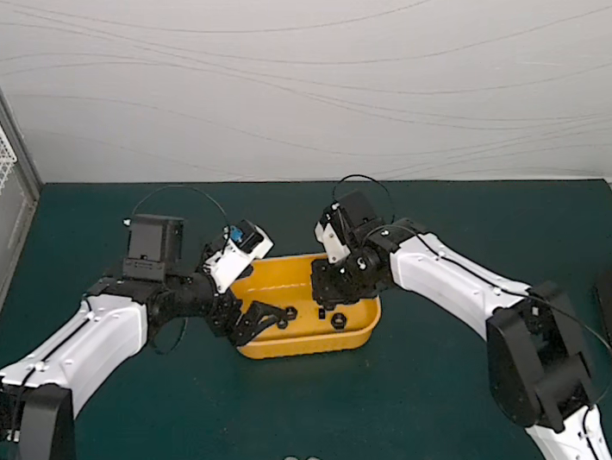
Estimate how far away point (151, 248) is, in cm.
73.0
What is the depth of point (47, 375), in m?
0.509
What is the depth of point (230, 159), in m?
1.205
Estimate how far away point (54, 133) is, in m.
1.168
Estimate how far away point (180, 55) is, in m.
1.074
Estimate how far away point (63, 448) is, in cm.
47.7
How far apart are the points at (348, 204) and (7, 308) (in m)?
0.624
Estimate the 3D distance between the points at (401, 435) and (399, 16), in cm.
63.6
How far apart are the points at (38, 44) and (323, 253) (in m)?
0.571
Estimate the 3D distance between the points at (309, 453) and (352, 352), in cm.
17.6
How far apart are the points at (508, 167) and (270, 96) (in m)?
0.479
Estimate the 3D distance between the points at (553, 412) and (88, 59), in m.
0.886
